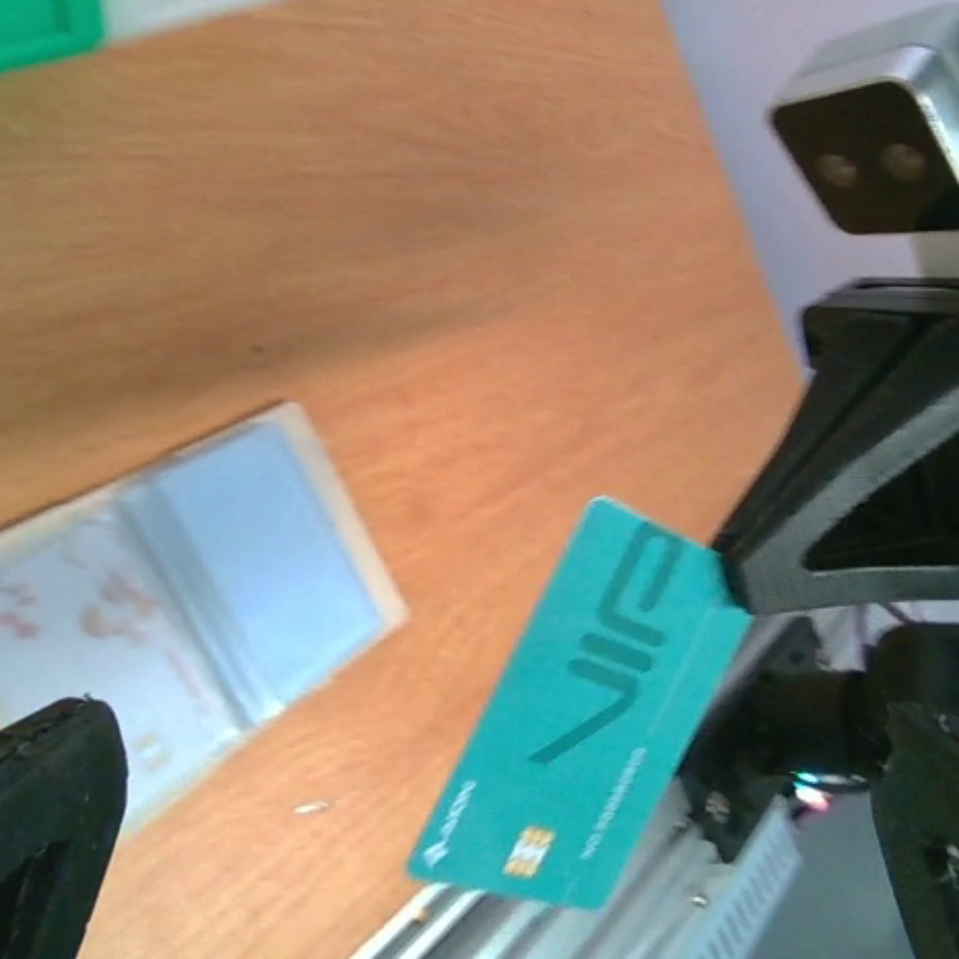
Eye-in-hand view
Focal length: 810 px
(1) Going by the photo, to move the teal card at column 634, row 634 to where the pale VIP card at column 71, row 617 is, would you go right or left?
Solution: Left
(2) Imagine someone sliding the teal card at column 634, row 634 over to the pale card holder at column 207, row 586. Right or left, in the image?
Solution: Left
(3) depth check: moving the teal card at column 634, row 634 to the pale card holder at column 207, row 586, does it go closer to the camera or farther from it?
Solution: Farther
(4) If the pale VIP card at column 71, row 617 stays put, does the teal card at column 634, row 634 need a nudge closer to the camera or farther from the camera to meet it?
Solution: Farther
